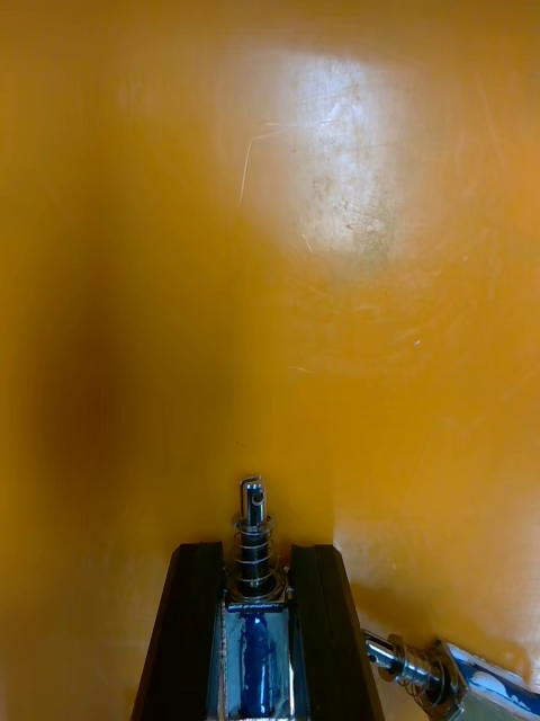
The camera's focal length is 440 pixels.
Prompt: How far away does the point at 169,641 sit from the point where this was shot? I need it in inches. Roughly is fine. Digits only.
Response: 3

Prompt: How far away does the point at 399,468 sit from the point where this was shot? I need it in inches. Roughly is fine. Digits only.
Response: 4

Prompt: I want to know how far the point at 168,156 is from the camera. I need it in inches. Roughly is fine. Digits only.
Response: 3

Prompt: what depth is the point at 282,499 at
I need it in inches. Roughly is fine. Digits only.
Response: 4

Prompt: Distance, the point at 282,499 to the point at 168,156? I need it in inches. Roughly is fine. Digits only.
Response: 3

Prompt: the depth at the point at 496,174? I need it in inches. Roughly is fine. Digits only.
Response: 3

